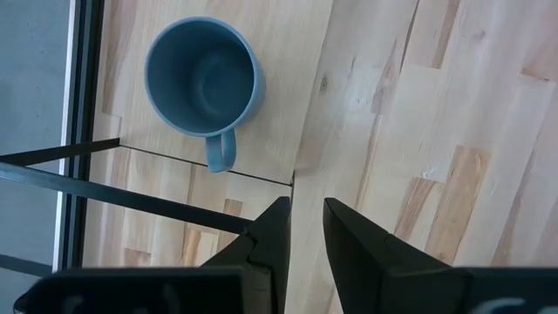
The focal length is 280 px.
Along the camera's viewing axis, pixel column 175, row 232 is 0.379 m out.
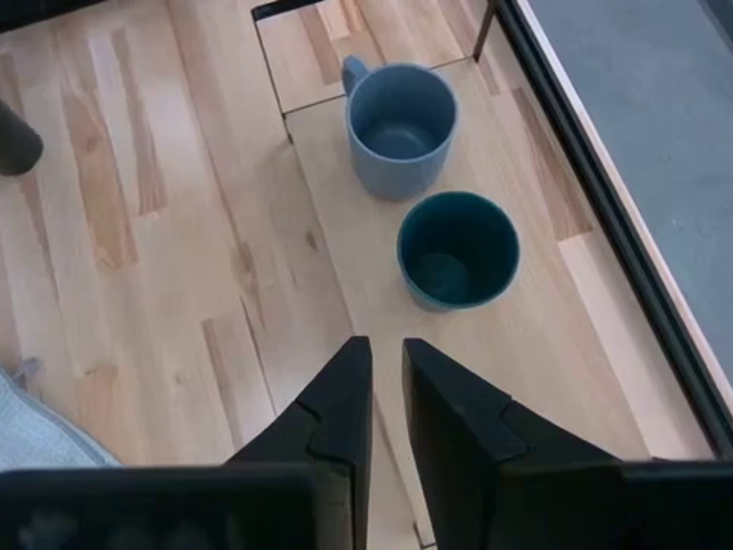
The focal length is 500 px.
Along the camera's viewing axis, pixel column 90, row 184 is 0.519 m out.
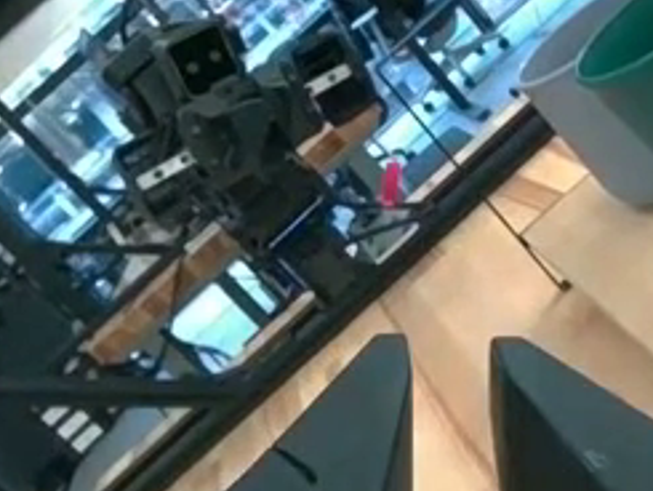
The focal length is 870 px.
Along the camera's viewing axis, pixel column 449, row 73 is 4.442 m out.
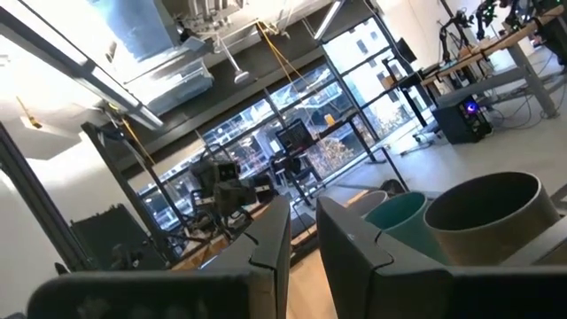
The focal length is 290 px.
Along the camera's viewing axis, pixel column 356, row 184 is 4.346 m out.
